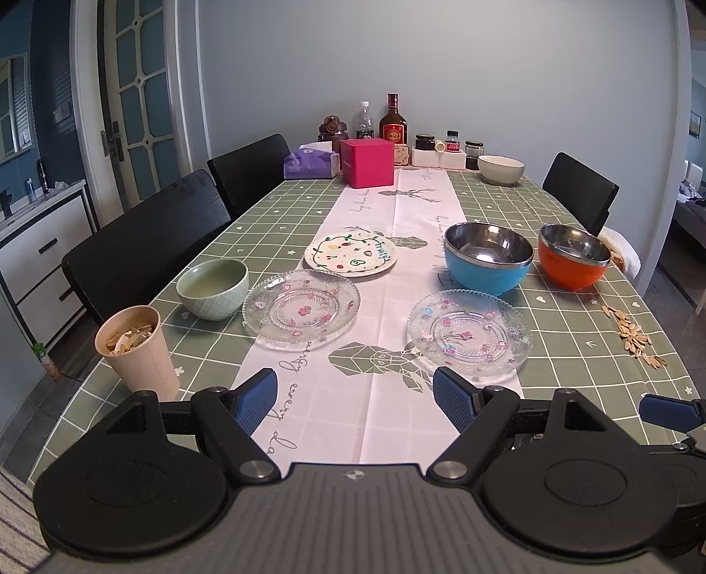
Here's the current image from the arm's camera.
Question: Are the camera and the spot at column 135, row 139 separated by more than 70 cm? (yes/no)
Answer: yes

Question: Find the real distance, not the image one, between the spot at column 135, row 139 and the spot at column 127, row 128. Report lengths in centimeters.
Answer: about 10.3 cm

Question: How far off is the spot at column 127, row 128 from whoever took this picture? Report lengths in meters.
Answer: about 1.358 m

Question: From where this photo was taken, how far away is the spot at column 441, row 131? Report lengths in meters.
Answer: about 1.050 m

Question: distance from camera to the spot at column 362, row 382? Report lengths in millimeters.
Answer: about 321 mm

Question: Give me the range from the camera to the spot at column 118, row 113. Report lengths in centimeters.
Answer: about 131.2 cm

